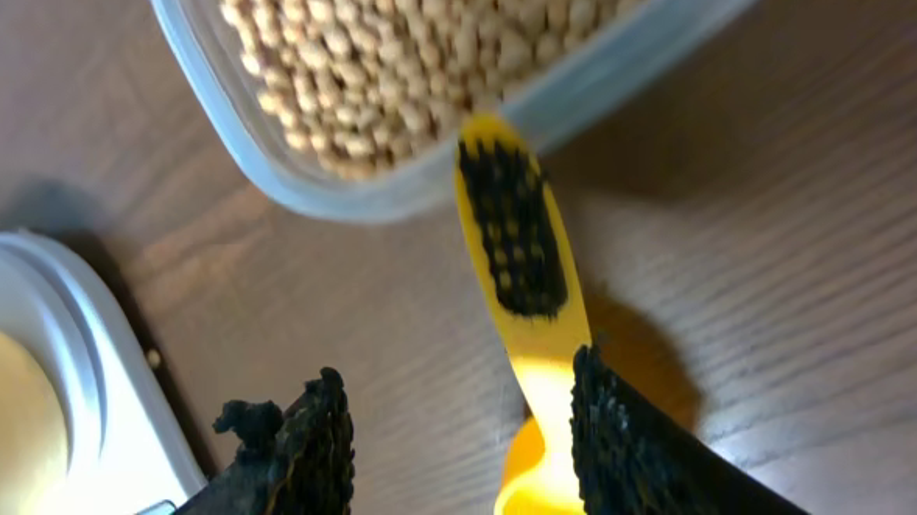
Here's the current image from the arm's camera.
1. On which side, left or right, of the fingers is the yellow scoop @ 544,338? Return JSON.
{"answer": "right"}
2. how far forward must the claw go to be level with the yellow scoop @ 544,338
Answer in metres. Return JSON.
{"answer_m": 0.02}
